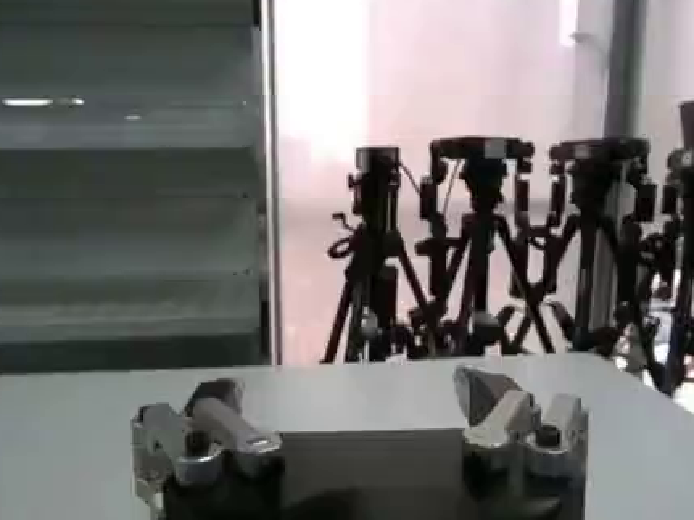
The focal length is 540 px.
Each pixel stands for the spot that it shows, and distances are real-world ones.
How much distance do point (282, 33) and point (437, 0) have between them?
471 mm

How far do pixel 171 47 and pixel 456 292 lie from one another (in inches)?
36.59

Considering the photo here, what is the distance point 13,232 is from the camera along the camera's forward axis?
1327mm

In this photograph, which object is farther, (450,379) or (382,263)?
(382,263)

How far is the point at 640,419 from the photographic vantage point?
47.5 cm

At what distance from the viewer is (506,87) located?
164.9 cm

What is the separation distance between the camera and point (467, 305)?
1249 millimetres

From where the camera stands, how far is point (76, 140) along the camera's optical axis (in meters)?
0.973

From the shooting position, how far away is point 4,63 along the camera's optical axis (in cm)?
130.1

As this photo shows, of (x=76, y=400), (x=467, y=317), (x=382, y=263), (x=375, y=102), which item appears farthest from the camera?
(x=375, y=102)

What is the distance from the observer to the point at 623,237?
3.797 feet

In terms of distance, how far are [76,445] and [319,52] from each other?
4.304 ft

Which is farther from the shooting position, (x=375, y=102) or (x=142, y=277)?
(x=375, y=102)

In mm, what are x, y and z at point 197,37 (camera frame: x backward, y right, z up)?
(-1341, -376, 555)

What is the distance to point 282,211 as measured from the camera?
1482mm

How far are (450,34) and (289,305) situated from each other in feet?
3.048

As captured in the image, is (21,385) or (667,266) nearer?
(21,385)

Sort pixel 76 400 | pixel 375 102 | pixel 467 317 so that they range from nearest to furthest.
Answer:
1. pixel 76 400
2. pixel 467 317
3. pixel 375 102

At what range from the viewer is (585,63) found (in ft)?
5.474

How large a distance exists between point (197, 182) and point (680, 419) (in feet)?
3.829

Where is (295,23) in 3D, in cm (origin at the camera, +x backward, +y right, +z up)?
(-149.8, -14.4, 65.9)

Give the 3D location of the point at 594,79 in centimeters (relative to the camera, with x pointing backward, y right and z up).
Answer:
(-168.0, 77.7, 56.4)

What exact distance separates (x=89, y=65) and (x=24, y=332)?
27.46 inches
